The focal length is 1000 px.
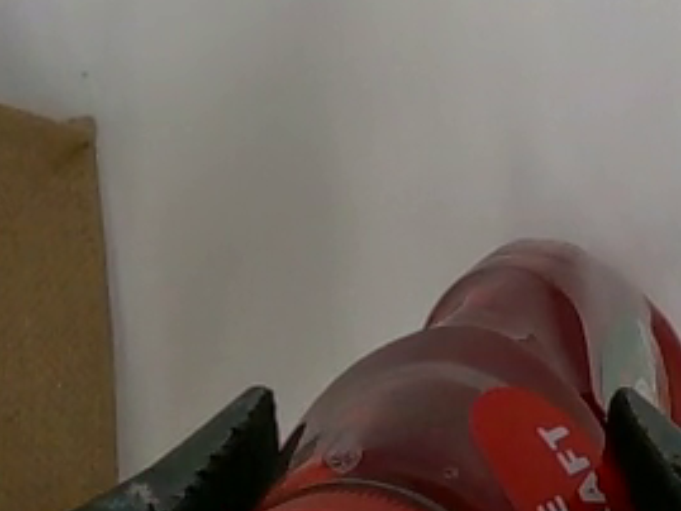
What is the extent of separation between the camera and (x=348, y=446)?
104mm

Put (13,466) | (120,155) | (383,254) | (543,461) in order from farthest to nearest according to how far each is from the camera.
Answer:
(120,155) → (383,254) → (13,466) → (543,461)

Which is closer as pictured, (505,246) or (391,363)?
(391,363)

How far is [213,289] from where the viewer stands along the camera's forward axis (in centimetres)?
29.9

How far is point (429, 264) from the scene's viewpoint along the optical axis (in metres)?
0.28

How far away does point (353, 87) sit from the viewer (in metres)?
0.29

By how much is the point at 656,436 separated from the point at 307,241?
0.592ft

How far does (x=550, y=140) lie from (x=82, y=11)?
0.490ft

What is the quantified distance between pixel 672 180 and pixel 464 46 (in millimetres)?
71

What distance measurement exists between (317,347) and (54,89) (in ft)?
0.38

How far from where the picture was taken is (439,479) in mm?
97

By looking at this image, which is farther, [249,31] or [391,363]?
[249,31]

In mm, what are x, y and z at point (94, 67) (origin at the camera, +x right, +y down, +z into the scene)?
(-74, -57, 314)

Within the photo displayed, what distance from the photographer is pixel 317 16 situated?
29.7cm

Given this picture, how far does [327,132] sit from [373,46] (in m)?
0.03

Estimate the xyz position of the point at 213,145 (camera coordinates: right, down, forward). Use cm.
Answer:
(-3.7, -3.3, 30.2)

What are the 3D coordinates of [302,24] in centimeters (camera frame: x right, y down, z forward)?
(-1.1, -6.8, 29.8)

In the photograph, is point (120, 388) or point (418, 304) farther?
point (120, 388)

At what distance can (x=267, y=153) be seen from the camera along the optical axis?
0.30 metres

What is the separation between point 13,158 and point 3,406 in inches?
2.59

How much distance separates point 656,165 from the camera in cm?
26.9

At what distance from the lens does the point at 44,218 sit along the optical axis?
287 millimetres

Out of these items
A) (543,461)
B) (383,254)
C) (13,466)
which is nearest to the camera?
(543,461)
